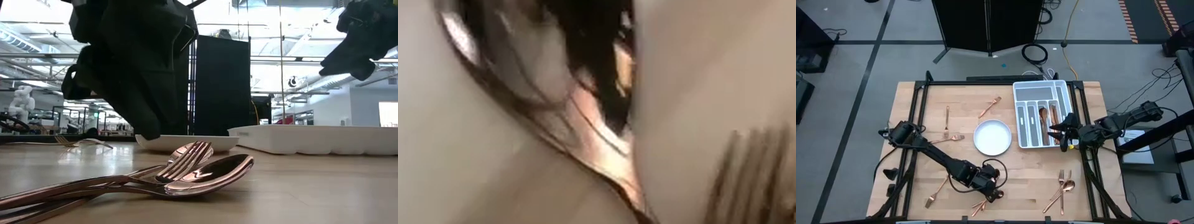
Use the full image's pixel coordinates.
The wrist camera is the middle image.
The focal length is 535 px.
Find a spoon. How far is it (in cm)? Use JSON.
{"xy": [541, 37], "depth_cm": 12.4}
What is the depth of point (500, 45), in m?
0.120
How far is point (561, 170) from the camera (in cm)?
13.4
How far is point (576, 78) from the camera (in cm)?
12.8
